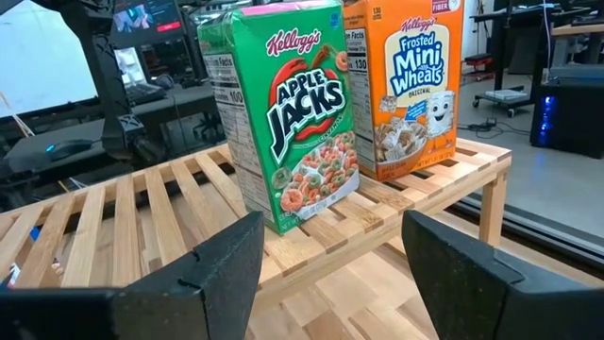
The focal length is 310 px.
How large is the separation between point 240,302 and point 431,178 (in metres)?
0.181

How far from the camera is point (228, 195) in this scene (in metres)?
0.256

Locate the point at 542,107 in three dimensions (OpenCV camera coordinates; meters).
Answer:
(1.888, -0.506, 2.440)

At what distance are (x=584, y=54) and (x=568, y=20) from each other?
1.251 ft

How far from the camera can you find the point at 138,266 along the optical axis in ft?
0.606

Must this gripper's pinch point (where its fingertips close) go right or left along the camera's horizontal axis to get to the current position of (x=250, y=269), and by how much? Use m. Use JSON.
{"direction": "left", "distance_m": 0.027}

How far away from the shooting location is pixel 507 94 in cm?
330.1

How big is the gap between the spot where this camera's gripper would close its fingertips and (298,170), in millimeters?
75

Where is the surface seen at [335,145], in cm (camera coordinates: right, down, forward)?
(1.8, -1.5, 19.3)

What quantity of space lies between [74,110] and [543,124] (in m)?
4.070

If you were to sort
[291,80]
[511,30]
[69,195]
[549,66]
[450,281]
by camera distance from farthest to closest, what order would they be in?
[511,30] → [549,66] → [69,195] → [291,80] → [450,281]

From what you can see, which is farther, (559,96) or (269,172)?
(559,96)

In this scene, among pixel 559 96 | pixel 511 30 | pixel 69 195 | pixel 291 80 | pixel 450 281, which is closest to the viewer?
pixel 450 281

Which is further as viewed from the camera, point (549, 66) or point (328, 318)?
point (549, 66)

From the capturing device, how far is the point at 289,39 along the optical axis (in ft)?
0.512

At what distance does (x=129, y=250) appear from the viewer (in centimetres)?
20.1

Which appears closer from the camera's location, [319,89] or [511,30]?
[319,89]

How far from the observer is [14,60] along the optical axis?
2487 mm

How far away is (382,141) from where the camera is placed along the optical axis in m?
0.210

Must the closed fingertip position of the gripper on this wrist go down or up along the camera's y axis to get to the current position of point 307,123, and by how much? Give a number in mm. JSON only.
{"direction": "up", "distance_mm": 45}

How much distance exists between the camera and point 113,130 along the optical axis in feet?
1.985

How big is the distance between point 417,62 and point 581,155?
9.173ft

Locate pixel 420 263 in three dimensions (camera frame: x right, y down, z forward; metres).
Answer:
(0.034, 0.028, 0.091)

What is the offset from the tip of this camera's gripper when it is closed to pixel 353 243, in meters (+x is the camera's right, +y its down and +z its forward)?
(0.016, 0.024, 0.070)

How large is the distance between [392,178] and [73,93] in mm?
3402

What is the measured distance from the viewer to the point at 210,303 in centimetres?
6.1

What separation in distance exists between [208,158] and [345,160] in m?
0.197
